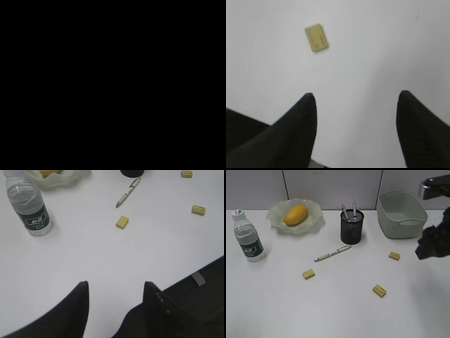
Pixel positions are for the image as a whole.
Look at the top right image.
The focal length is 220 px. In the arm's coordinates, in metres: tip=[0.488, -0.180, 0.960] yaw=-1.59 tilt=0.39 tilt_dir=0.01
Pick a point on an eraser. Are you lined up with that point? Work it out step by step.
Eraser: pixel (317, 37)
Spot straight below the gripper: (357, 77)
Gap right in the image ≈ -0.051 m
Gap up in the image ≈ 0.052 m
Image right, in the arm's axes = (cos(yaw), sin(yaw)) = (cos(-1.59), sin(-1.59)) = (-0.019, -1.000)
Image up, in the arm's axes = (-sin(yaw), cos(yaw)) = (1.000, -0.019)
Move = gap right · image right + gap up · image up = -0.051 · (-0.019, -1.000) + 0.052 · (1.000, -0.019) = (0.053, 0.050) m
New position = tip + move = (0.488, -0.180) + (0.053, 0.050) = (0.541, -0.130) m
Distance to move = √(0.053² + 0.050²) = 0.073 m
Lined up (within 0.02 m)? 0.073 ≥ 0.02, so no
